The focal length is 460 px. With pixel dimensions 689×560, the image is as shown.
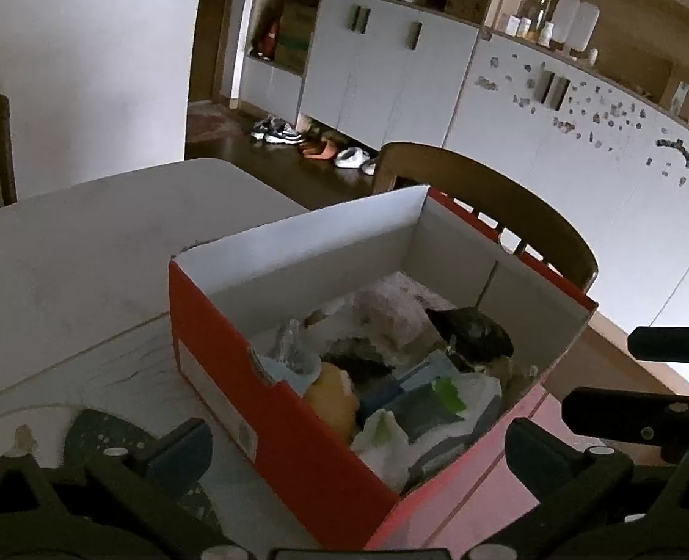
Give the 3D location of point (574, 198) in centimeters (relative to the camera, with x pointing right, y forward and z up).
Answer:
(94.0, 170.4, 35.2)

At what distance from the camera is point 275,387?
0.752 feet

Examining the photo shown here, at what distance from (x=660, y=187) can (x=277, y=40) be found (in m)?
2.254

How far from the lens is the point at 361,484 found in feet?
0.649

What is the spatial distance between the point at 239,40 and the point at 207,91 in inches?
17.91

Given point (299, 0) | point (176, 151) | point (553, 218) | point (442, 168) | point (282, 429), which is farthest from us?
point (299, 0)

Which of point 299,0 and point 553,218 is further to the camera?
point 299,0

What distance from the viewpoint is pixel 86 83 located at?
0.986 meters

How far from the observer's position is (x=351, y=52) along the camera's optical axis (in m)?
2.211

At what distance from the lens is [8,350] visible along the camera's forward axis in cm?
31.6

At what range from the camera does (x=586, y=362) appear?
1.651 metres

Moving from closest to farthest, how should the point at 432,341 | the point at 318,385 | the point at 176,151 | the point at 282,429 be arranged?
1. the point at 282,429
2. the point at 318,385
3. the point at 432,341
4. the point at 176,151

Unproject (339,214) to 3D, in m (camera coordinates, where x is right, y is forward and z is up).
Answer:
(-0.005, 0.386, 0.056)

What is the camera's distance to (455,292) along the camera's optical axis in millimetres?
465

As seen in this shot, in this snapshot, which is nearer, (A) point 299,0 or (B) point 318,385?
(B) point 318,385

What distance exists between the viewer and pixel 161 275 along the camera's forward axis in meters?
0.433

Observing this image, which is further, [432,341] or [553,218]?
[553,218]

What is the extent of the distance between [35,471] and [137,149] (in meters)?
1.342

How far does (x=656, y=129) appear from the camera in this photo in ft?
4.485

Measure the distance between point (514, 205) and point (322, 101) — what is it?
200.0 cm

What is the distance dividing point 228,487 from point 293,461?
7.3 centimetres

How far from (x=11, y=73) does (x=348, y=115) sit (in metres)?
1.821

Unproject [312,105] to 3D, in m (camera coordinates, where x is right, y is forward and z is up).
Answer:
(-0.190, 2.538, 1.019)
